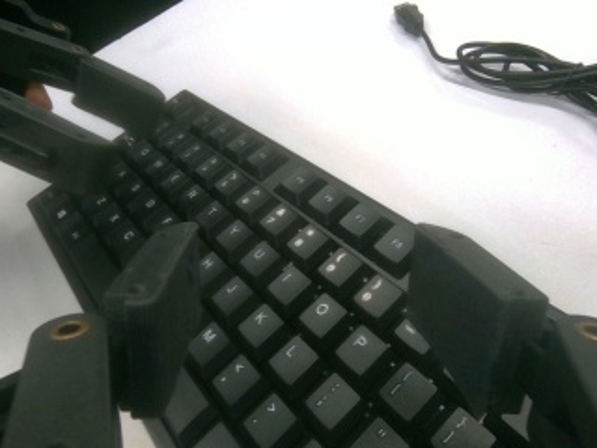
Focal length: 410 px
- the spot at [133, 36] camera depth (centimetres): 40
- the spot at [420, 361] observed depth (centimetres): 13
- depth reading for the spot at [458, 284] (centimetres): 8
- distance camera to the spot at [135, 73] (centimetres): 35
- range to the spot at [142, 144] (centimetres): 24
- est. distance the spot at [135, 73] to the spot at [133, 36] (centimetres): 8
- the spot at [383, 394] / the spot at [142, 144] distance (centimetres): 19
